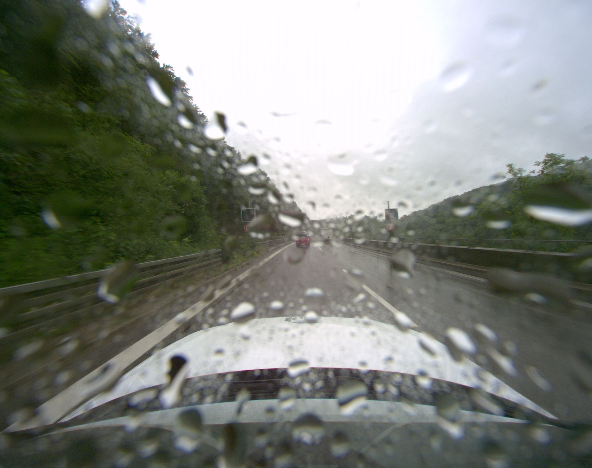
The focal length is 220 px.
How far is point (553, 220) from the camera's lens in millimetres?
11614

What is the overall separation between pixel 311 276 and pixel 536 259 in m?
7.22

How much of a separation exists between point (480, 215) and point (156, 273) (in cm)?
2122

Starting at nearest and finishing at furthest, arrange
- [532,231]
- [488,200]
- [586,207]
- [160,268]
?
1. [160,268]
2. [586,207]
3. [532,231]
4. [488,200]

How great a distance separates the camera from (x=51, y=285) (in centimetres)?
465

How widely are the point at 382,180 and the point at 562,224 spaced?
1154 cm

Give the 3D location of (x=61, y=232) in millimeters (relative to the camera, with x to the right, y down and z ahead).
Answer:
(-6473, -6, 6004)

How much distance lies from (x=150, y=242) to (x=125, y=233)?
3.19 feet

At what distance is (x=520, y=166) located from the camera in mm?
14368

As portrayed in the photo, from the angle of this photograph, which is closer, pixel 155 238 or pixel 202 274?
pixel 202 274

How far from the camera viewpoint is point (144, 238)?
7.81 metres

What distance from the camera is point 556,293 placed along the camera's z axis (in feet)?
17.7

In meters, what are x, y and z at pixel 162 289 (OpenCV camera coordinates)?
(-3.44, 1.40, 5.52)

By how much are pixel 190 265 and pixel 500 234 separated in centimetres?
1913

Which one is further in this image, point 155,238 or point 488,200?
point 488,200

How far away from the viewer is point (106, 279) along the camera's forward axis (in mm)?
4062

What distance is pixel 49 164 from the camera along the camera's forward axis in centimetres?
683

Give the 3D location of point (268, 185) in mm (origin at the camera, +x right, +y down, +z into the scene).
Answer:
(-2533, -3765, 17875)

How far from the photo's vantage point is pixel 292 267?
33.5 feet

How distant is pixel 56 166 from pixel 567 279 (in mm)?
15528

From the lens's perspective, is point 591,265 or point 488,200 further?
point 488,200

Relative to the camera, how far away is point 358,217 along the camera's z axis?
1996 cm

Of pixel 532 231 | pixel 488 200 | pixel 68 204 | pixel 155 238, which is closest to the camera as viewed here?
pixel 68 204
